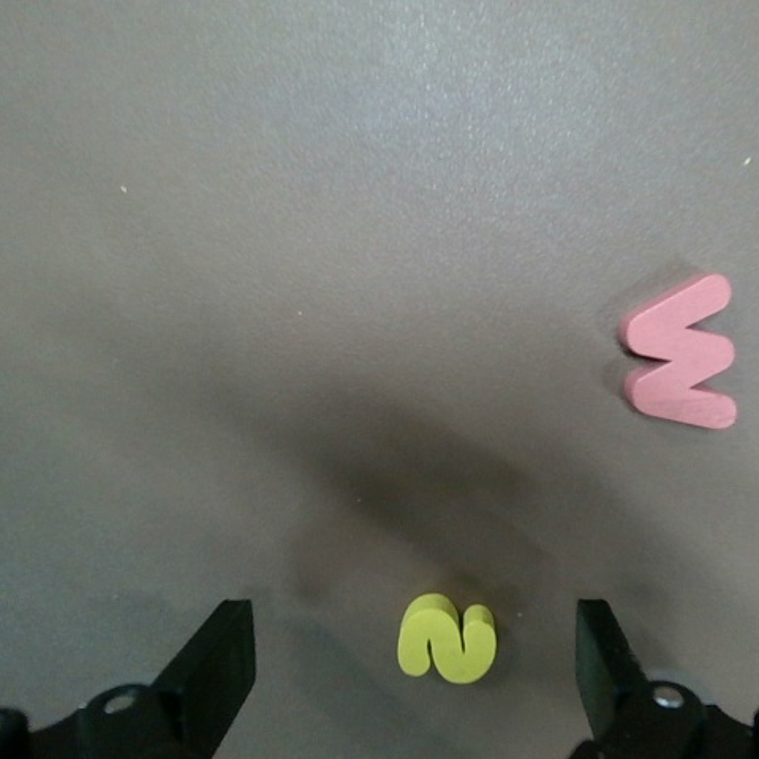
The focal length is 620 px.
Is the yellow-green u-or-n letter near column 460, row 652 to the gripper's left or to its right? Format: JSON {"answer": "right"}
